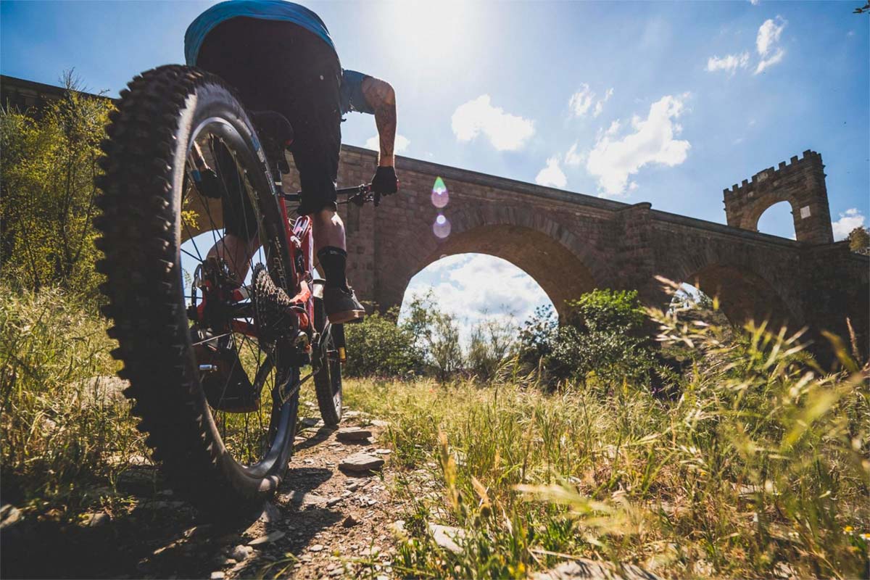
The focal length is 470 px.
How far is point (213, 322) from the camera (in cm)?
85.9
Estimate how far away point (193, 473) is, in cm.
63.9
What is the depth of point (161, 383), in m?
0.610
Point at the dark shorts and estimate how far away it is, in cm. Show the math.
Position in the image: (287, 92)
Opposite edges: (252, 19), (332, 209)
Apparent span = √((332 − 252)² + (209 − 19)²) = 206 px
True span ≈ 48.9 cm
Distance = focal length × true span / apparent span = 470 × 48.9 / 206 = 111.6 cm
